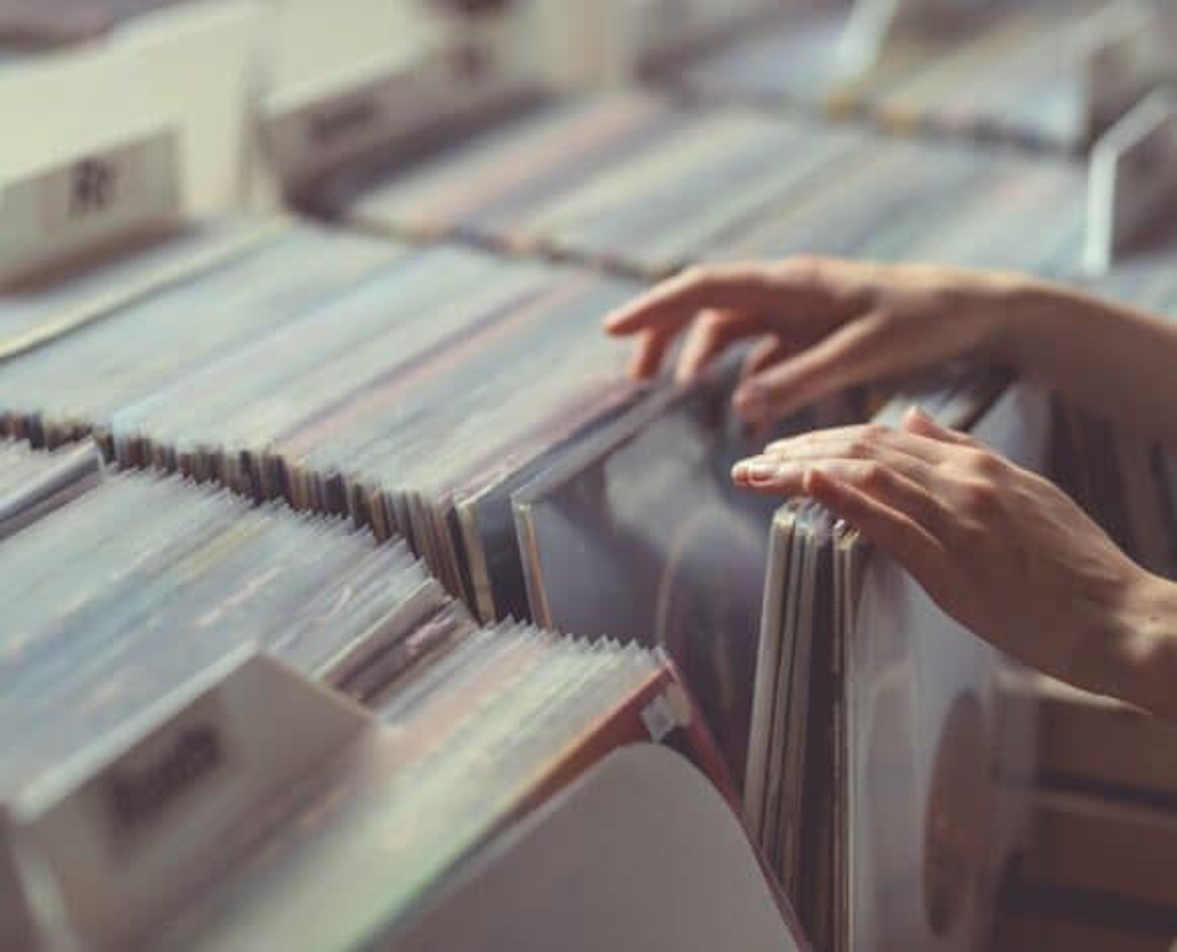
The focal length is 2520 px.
Based on this photo, what's the distance between the record sleeve seen at [660, 547] and the divider card seen at [386, 102]? Reply in plain English. About 2.0 feet, straight-line.
Camera distance of the record sleeve seen at [660, 547]? Reply in plain English. Around 5.0 feet.
what is distance of the divider card seen at [386, 102] to the camera
Reply in plain English. 6.5 feet, roughly.
